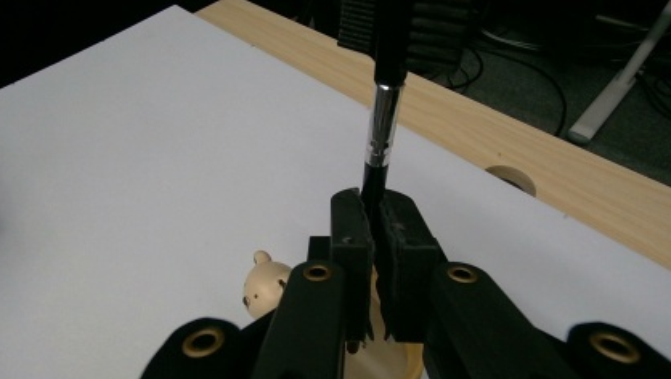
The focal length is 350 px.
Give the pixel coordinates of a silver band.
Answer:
[381,126]

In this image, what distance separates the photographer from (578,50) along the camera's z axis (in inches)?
59.40

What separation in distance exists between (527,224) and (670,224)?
0.124 metres

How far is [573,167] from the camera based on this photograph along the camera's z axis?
323 mm

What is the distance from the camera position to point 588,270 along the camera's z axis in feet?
0.794

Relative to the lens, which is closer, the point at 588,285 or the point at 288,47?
the point at 588,285

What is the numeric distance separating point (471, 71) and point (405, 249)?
5.483 feet

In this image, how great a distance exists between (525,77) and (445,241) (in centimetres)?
151.0

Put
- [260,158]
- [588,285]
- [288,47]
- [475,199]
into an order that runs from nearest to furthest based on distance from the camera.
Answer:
1. [588,285]
2. [475,199]
3. [260,158]
4. [288,47]

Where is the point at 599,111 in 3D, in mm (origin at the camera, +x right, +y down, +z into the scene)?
(977, -288, 1289)

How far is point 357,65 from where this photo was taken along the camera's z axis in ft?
1.465

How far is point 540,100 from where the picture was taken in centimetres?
139.7

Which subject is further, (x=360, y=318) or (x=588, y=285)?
(x=588, y=285)

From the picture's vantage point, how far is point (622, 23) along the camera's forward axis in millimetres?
1610

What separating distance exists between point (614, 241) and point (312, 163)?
0.243 metres

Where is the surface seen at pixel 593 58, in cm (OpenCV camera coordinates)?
(111.7, -56.7, 151.0)

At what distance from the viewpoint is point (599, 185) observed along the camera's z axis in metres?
0.309

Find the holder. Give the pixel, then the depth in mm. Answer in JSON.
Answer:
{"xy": [386, 365], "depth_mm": 210}

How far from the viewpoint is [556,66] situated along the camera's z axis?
1.505 metres
